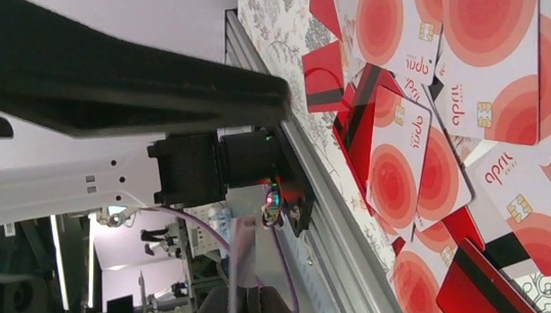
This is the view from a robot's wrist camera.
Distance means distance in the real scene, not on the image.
direct distance point [243, 8]–point [474, 255] = 483mm
point [243, 8] camera range = 608mm
point [238, 35] to point [102, 299] straight line = 3606mm
point [478, 78] distance from lens = 204mm
point [225, 163] depth from viewpoint = 478mm
point [102, 299] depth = 3663mm
